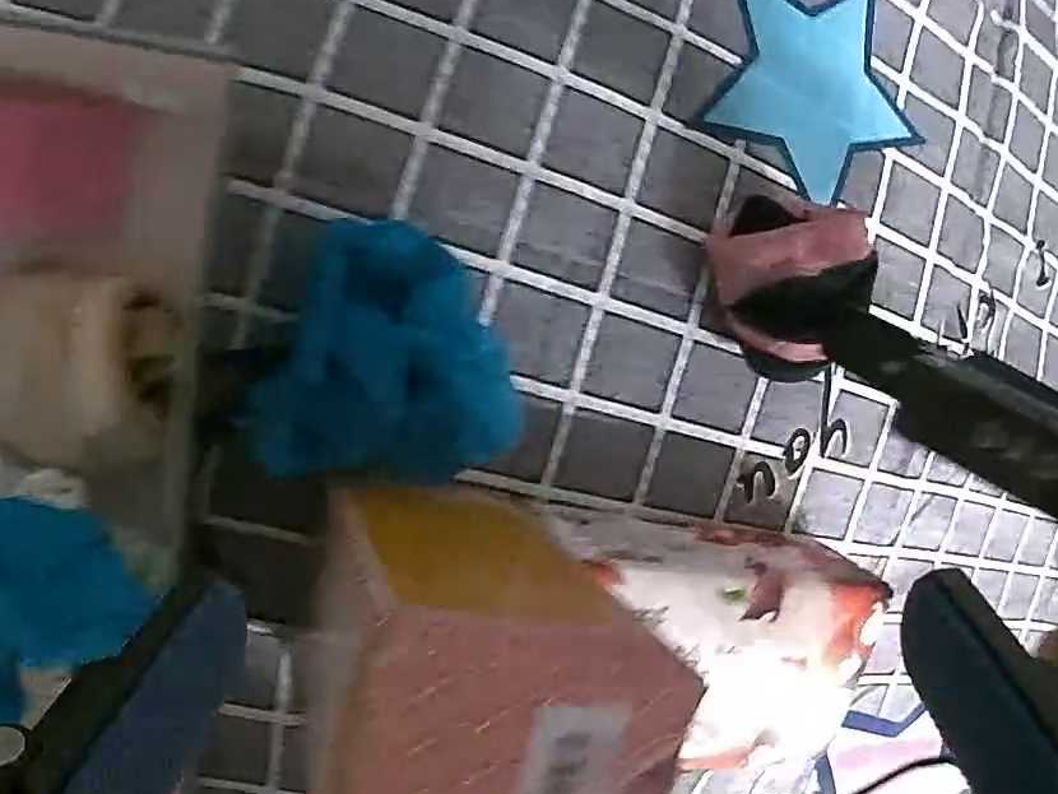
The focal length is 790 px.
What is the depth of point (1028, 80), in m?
0.39
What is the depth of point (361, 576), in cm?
17.2
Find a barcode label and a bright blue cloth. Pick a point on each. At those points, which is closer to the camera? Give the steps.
Barcode label: at (574, 746), depth ≈ 15.3 cm
Bright blue cloth: at (397, 384), depth ≈ 23.5 cm
Comparison: 15.3 < 23.5
Closer: barcode label
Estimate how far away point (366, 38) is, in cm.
25.6
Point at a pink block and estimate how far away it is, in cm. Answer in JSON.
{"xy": [7, 165], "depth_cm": 17.8}
